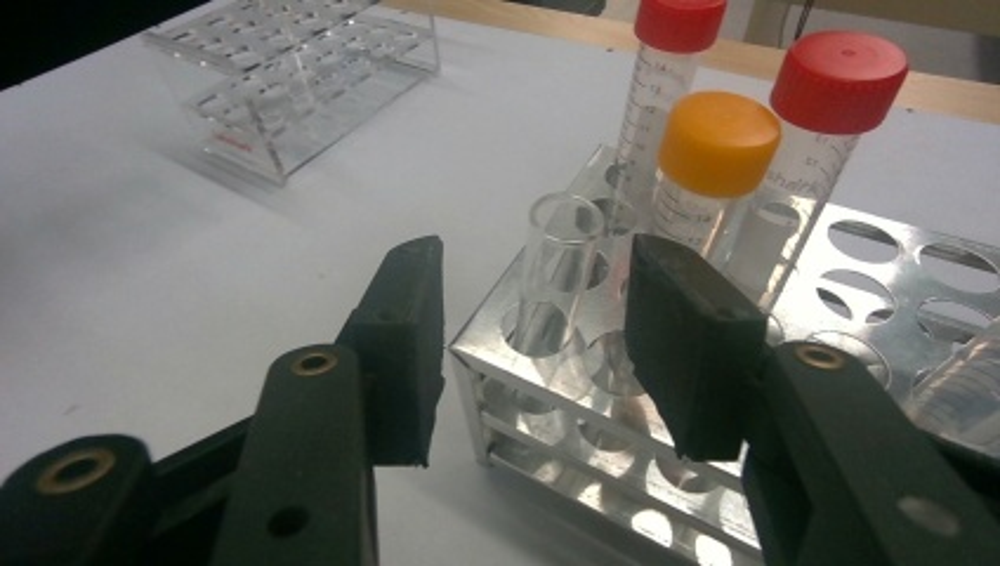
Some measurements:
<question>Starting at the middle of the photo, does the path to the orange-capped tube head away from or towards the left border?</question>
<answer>away from</answer>
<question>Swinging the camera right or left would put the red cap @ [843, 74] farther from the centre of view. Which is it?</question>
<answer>left</answer>
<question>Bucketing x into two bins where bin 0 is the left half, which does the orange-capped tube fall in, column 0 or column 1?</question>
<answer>column 1</answer>
